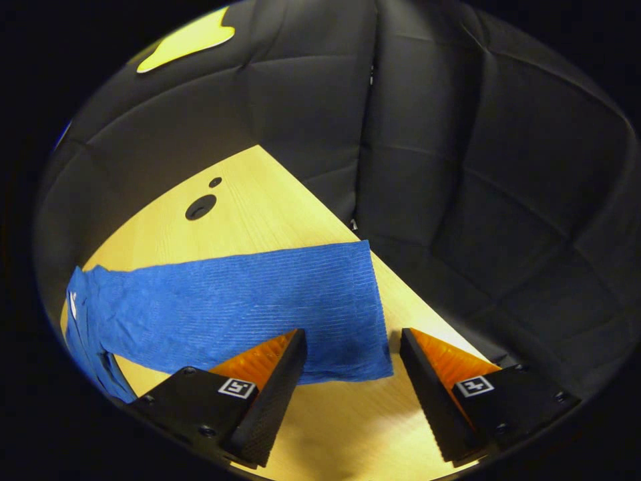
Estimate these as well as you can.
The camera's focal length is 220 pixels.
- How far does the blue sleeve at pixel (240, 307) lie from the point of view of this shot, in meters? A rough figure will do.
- approximately 0.16 m
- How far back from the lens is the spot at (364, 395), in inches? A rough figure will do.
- approximately 4 in
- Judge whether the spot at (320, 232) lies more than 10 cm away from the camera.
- yes
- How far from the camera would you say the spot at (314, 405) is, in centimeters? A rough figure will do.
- approximately 11 cm
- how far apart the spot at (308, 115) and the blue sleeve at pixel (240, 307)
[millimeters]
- approximately 427 mm
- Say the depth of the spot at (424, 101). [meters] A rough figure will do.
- approximately 0.34 m
